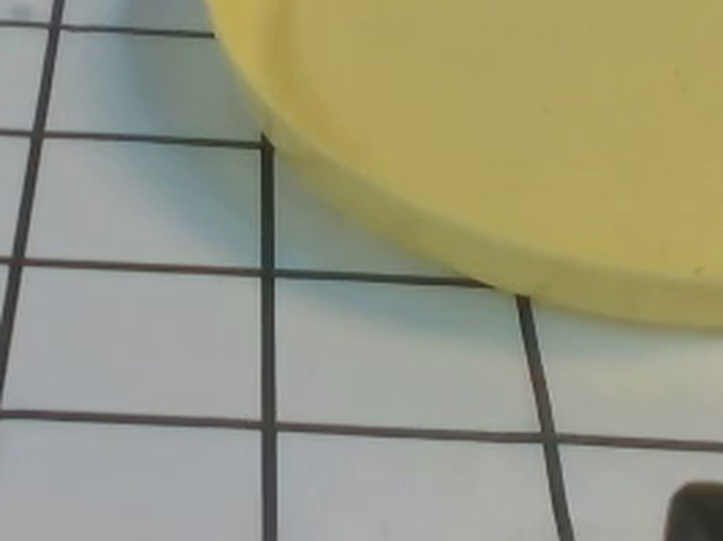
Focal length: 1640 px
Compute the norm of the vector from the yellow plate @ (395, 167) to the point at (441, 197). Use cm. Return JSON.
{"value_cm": 1.2}
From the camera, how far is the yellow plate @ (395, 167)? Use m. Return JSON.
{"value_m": 0.333}
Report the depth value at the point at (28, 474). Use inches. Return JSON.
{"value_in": 10.5}
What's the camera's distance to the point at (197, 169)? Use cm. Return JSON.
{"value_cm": 32.9}
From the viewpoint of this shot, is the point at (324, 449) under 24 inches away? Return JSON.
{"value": true}
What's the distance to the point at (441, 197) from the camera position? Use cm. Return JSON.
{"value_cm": 32.8}
